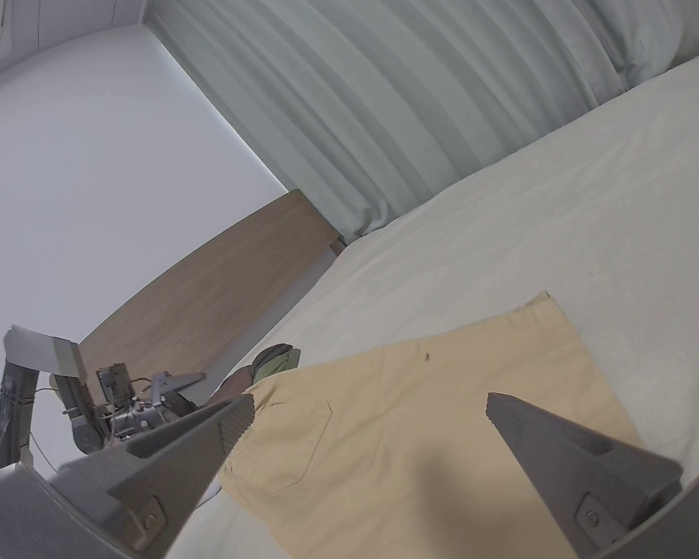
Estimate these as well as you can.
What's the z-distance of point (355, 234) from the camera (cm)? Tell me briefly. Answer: From the lens, point (355, 234) is about 136.5 cm away.
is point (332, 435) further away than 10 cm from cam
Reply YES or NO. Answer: YES
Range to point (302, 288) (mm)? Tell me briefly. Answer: Measured from the camera, point (302, 288) is 1236 mm away.
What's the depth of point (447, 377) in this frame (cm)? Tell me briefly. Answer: Point (447, 377) has a depth from the camera of 22.0 cm.
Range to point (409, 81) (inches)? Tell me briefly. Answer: The camera sees point (409, 81) at a depth of 31.2 in.
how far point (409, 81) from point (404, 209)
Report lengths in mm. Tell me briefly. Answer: The 3D distance between point (409, 81) and point (404, 209) comes to 577 mm.
